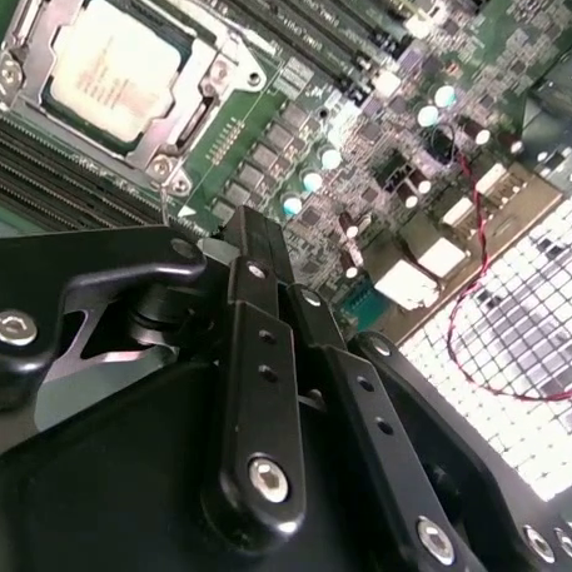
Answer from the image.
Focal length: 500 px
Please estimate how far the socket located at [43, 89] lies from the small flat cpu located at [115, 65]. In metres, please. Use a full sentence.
Measured in 3D, the distance from the socket located at [43, 89] to the small flat cpu located at [115, 65] is 0.032 metres.
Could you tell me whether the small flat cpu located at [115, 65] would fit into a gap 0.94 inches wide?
No.
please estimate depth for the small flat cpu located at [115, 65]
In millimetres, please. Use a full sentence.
The small flat cpu located at [115, 65] appears at a camera distance of 189 millimetres.
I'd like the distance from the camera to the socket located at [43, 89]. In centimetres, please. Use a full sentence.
The distance from the camera to the socket located at [43, 89] is 19.6 centimetres.
